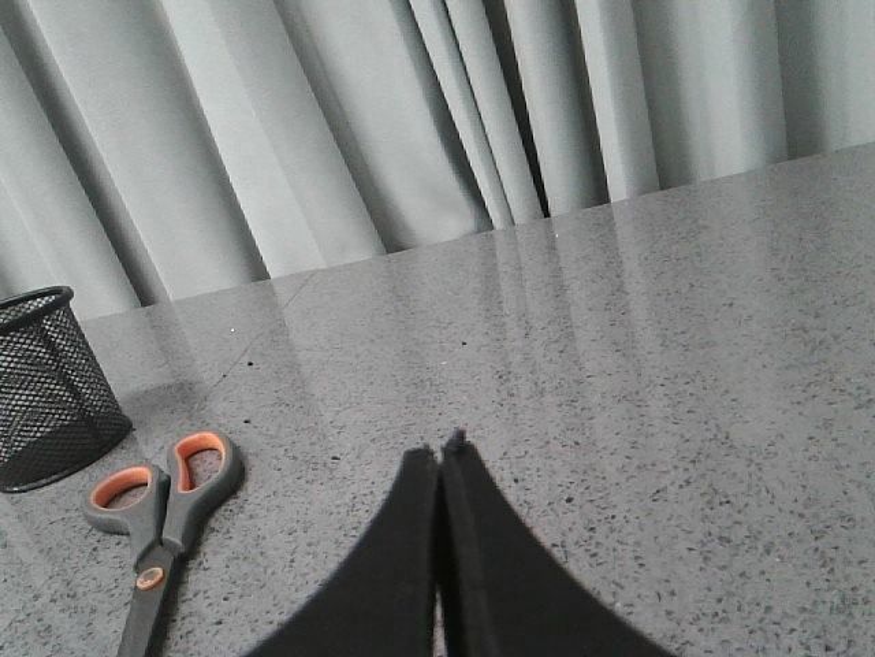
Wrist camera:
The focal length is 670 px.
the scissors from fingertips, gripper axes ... 12.8 cm to the left, then 12.9 cm down, then 16.1 cm forward
